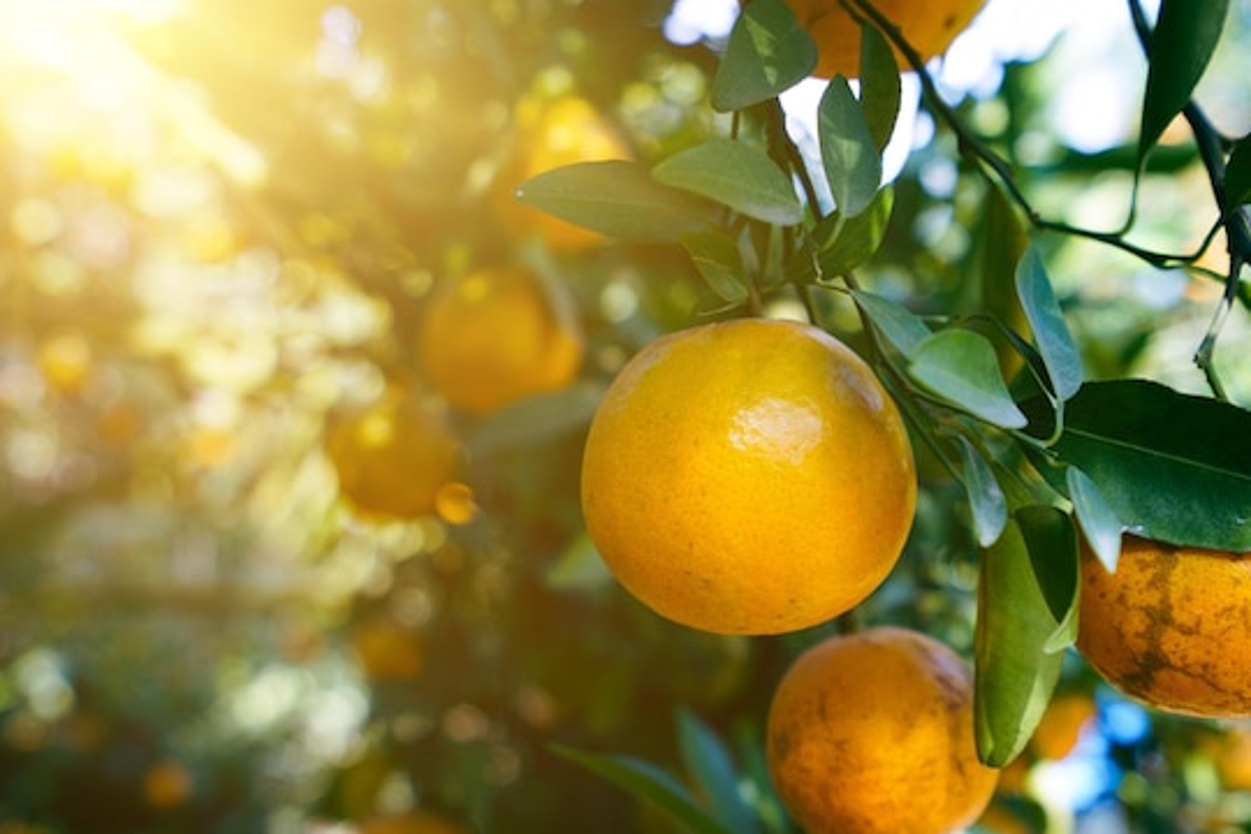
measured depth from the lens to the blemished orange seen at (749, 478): 26.5 cm
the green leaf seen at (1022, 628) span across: 2.1 cm
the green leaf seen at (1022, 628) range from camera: 27.0 cm
